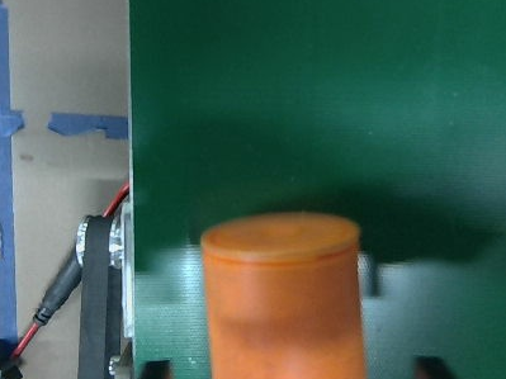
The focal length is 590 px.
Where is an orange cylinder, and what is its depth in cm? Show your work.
Location: (282, 283)
Endpoints: (211, 351), (363, 343)
Size in the image = sqrt((363 - 211)**2 + (351 - 343)**2) = 152 px
Actual size ~ 4.2 cm
Depth = focal length * actual size / size in the image = 590 * 4.2 / 152 = 16.3 cm
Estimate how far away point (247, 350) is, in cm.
15.6
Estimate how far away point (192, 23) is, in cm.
17.6
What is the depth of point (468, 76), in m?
0.177
